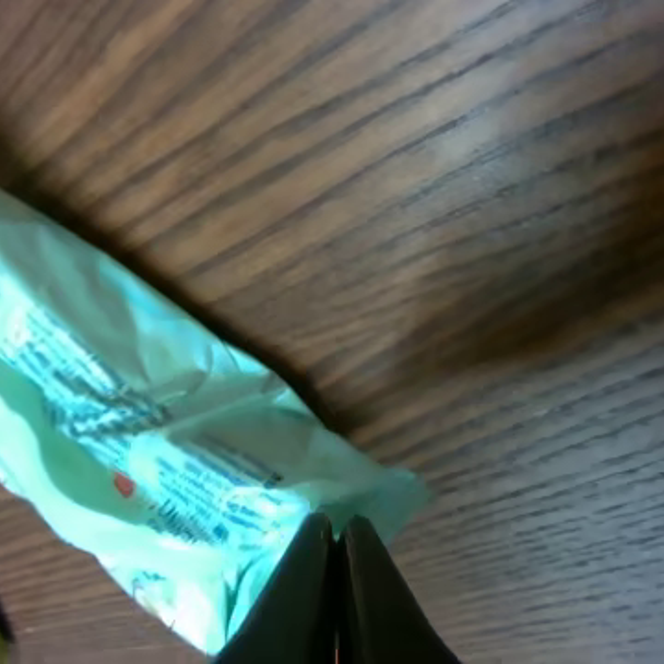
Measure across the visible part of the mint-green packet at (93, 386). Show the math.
True span: about 4.7 cm
Opposite edges: (16, 492), (161, 295)
Apparent span = sqrt((161 - 16)^2 + (492 - 295)^2) = 245 px
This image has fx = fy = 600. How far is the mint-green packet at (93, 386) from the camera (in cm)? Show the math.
Distance from the camera = focal length * true span / apparent span = 600 * 4.7 / 245 = 11.5 cm
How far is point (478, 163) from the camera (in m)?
0.097
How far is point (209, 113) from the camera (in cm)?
11.1
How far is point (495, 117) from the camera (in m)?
0.093
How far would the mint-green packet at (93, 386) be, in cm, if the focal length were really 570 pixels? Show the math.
Distance from the camera = focal length * true span / apparent span = 570 * 4.7 / 245 = 10.9 cm
